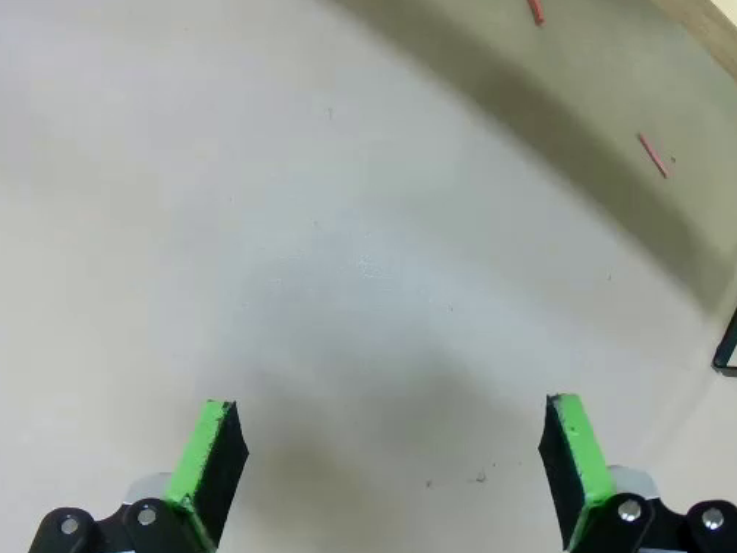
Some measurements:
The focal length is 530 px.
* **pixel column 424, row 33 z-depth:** 25.6 cm.
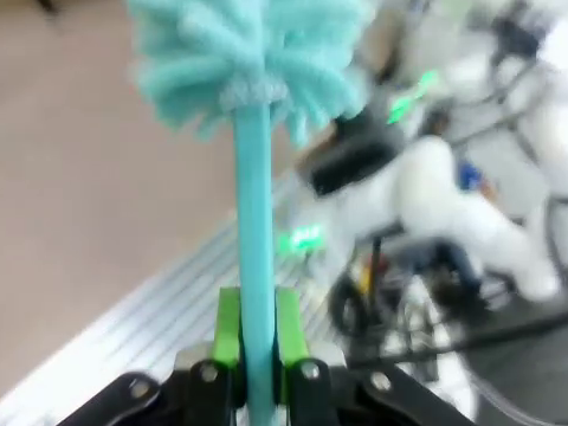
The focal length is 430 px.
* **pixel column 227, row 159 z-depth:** 74.6 cm.
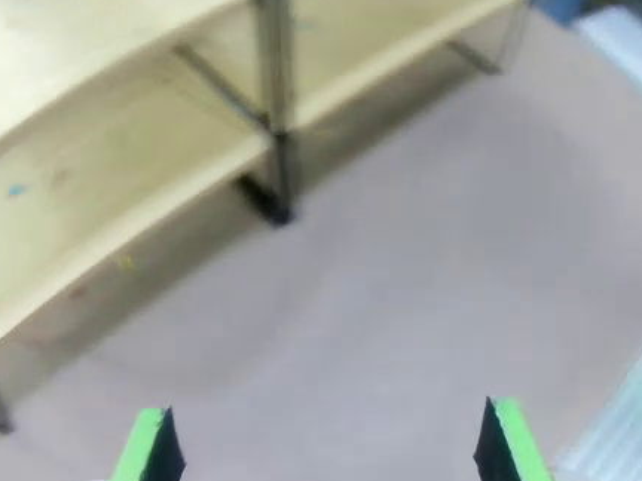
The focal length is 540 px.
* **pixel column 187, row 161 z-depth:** 49.5 cm.
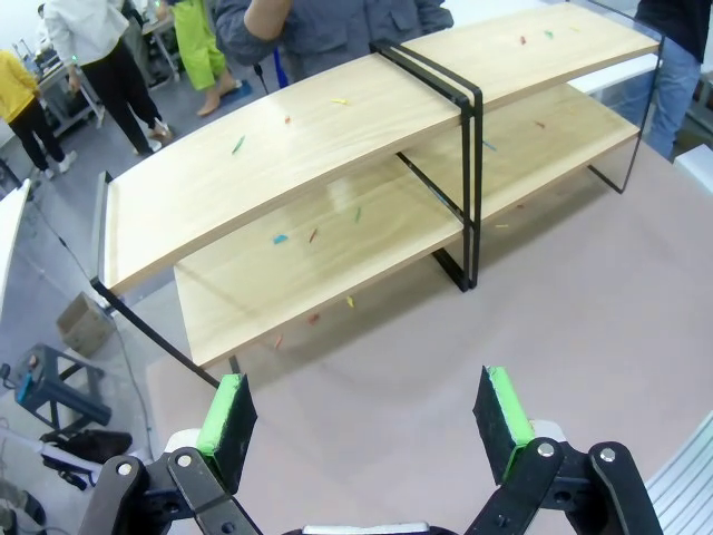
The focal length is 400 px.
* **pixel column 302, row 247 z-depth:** 55.7 cm.
